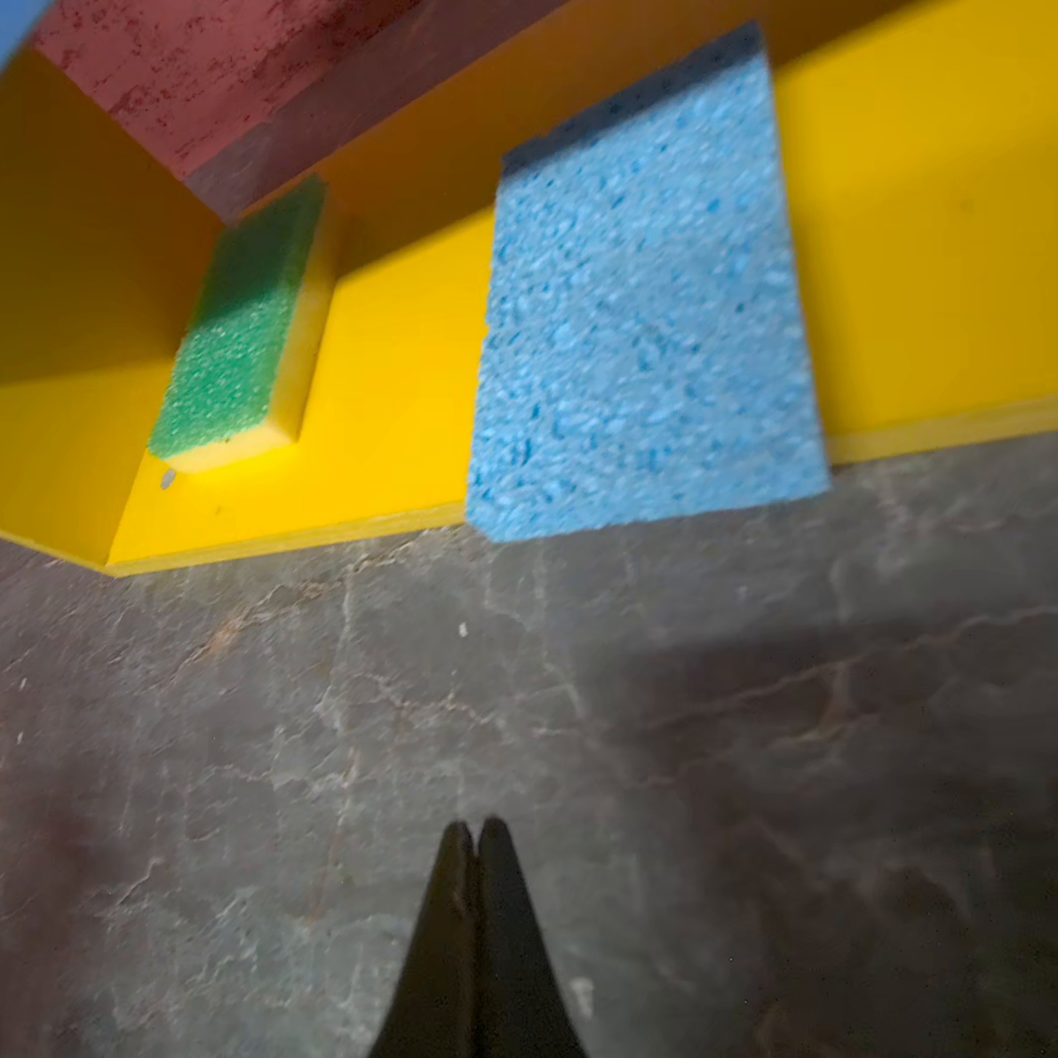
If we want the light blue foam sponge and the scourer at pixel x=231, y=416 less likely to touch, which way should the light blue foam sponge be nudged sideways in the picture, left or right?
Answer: right
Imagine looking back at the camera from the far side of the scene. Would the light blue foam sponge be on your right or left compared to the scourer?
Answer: left
